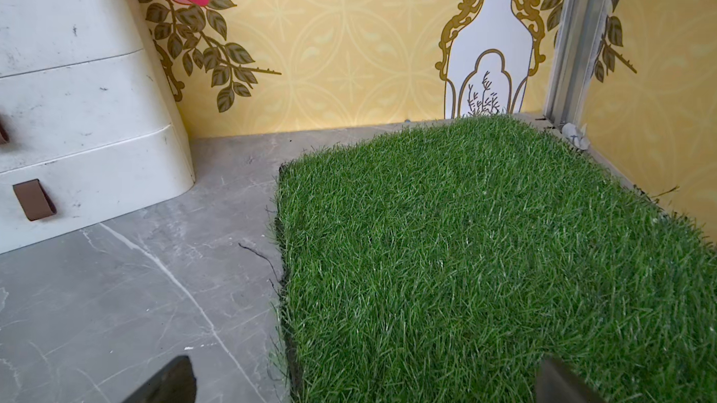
**Question:** Is the fingertip distance to the white top drawer near (32, 16) shorter than 0.2 m? Yes or no?
**Answer:** No.

